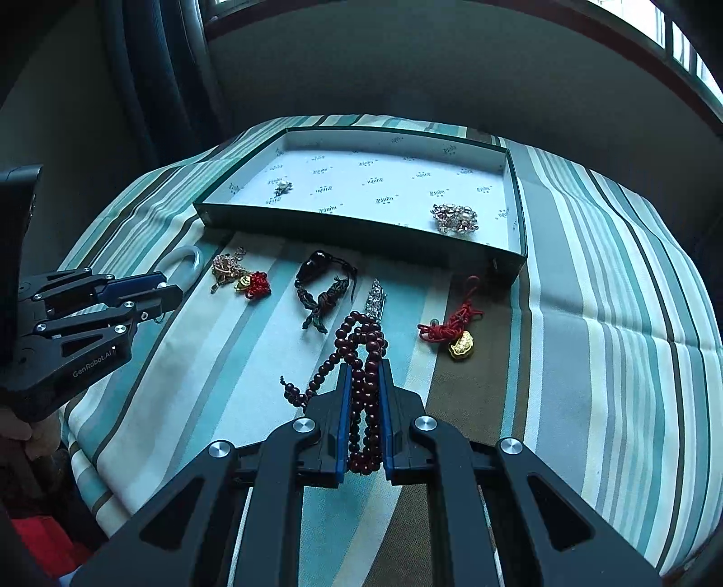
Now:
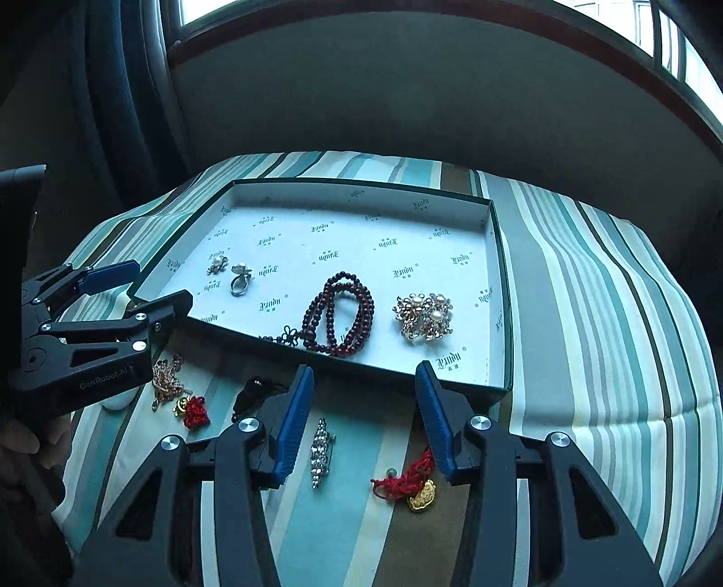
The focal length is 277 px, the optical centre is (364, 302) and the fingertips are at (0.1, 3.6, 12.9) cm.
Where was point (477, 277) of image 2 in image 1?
[496, 201]
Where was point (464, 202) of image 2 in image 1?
[485, 150]
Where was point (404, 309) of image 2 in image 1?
[439, 212]
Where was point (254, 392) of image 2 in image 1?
[317, 261]
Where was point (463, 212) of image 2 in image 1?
[485, 159]
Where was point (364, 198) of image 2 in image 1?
[402, 144]
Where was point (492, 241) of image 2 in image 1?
[508, 178]
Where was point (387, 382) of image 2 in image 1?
[427, 258]
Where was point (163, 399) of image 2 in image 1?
[224, 281]
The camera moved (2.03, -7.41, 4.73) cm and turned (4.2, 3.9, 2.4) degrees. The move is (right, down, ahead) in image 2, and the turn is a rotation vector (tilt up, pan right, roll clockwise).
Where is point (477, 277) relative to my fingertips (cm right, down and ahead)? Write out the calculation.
Same point in image 1: (496, 201)
Lens distortion: too large to triangulate
Depth by eye ~ 23.6 cm
Right of the camera ~ 10.2 cm
Down from the camera ~ -2.3 cm
Offset = (right, down, depth) - fingertips = (10.2, -2.3, 23.6) - (0.1, 3.6, 12.9) = (10.1, -5.9, 10.7) cm
Between the fingers? no
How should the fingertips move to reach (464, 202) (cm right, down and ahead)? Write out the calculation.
Same point in image 1: (485, 150)
Lens distortion: too large to triangulate
Depth by eye ~ 26.9 cm
Right of the camera ~ 10.7 cm
Down from the camera ~ -10.7 cm
Offset = (right, down, depth) - fingertips = (10.7, -10.7, 26.9) - (0.1, 3.6, 12.9) = (10.6, -14.3, 14.0) cm
Between the fingers? no
